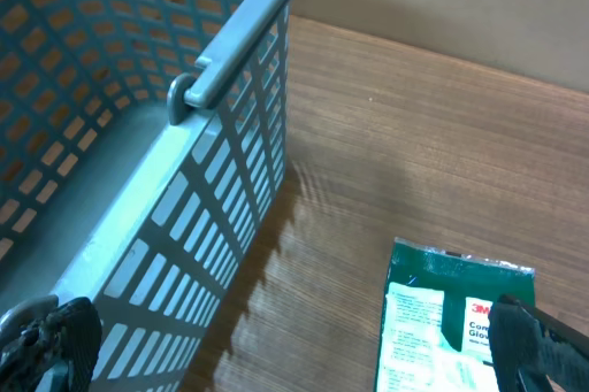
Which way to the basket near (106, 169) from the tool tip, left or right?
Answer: left
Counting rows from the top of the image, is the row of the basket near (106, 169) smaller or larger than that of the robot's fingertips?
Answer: smaller
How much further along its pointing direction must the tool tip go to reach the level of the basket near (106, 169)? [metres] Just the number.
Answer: 0.335
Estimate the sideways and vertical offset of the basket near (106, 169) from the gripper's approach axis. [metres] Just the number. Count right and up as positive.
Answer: [-0.226, -0.105]
